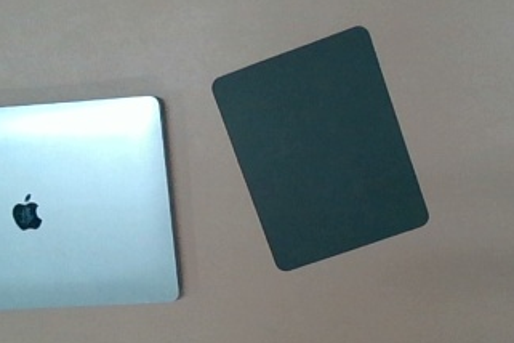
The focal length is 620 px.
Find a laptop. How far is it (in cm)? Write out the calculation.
Pixel: (26, 205)
Opposite edges: (17, 106), (32, 307)
Size in the image = sqrt((32 - 17)^2 + (307 - 106)^2) = 202 px
Real size: about 21.1 cm
Depth = focal length * real size / size in the image = 620 * 21.1 / 202 = 64.8 cm
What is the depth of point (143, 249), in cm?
63.9
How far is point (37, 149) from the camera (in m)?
0.628
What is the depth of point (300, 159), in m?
0.625
